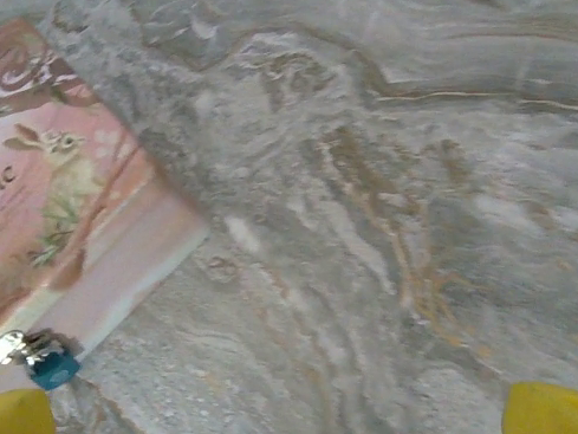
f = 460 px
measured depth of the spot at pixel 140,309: 299 mm
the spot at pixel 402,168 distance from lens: 289 mm
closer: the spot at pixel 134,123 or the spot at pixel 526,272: the spot at pixel 526,272
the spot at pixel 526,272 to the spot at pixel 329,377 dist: 122 mm
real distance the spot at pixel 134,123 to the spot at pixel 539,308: 300 mm
